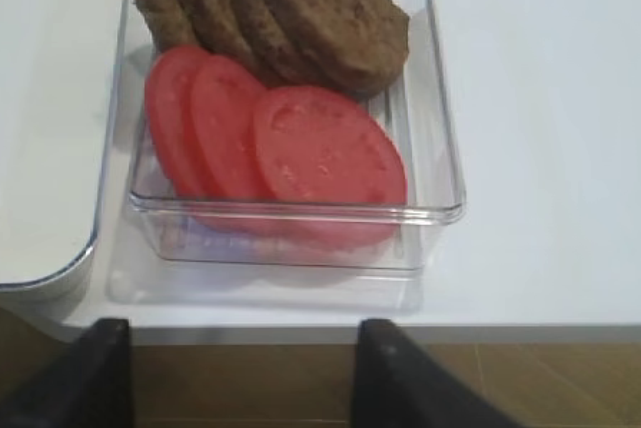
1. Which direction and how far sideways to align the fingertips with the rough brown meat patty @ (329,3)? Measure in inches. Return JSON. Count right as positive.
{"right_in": 1.7}
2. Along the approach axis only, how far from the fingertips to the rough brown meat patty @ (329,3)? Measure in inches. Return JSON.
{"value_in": 9.9}
